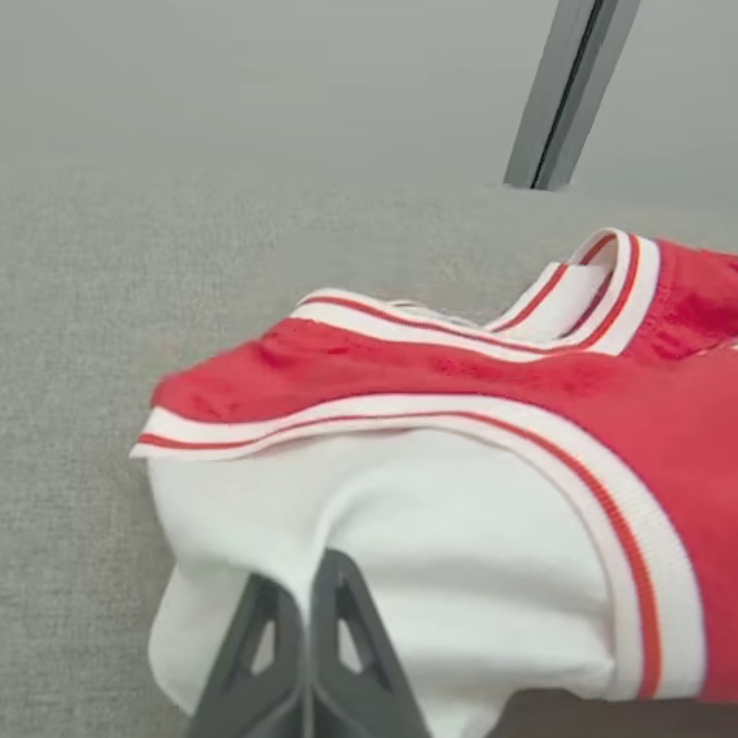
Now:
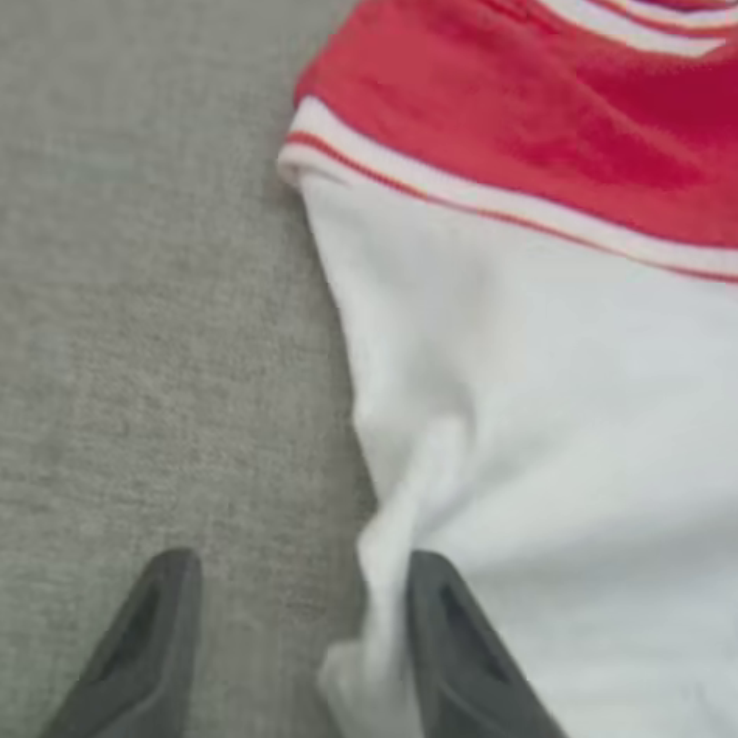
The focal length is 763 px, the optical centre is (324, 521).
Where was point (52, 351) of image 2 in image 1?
out of view
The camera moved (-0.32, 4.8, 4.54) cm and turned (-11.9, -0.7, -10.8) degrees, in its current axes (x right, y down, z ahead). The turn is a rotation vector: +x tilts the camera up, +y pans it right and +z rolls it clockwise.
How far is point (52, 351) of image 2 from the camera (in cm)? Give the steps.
In image 1: out of view, so can't triangulate
Depth by eye ≈ 12.1 cm
